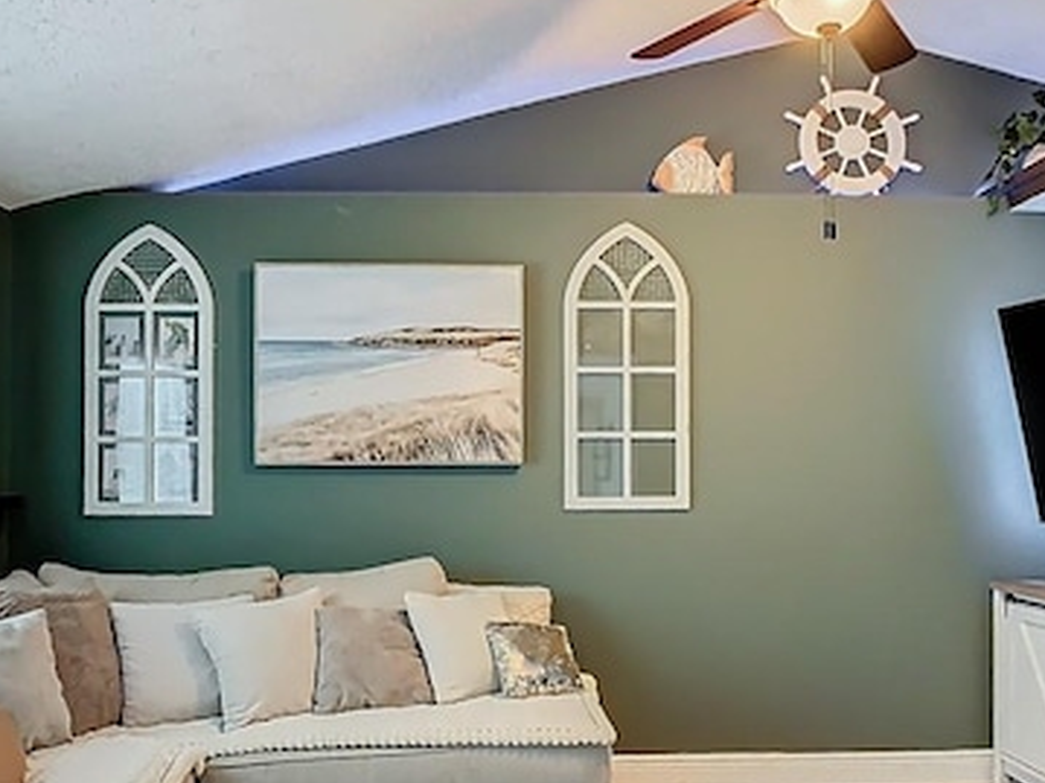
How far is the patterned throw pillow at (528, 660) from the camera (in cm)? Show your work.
Endpoints: (491, 663), (577, 663)
True size ≈ 29.0 cm
Apparent size = 577 − 491 = 86 px
Focal length ≈ 1030 px
Distance = focal length × true size ÷ apparent size = 1030 × 29.0 ÷ 86 = 347.3 cm
